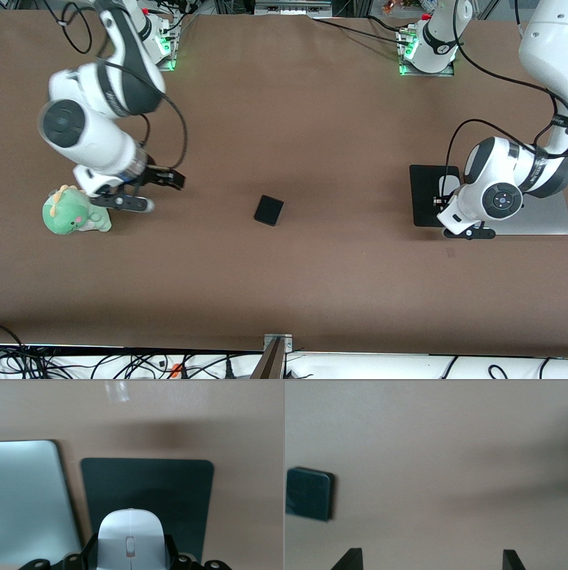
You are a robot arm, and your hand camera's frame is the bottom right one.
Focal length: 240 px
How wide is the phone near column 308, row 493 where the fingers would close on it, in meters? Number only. 0.077
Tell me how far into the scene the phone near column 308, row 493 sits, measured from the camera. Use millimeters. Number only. 389
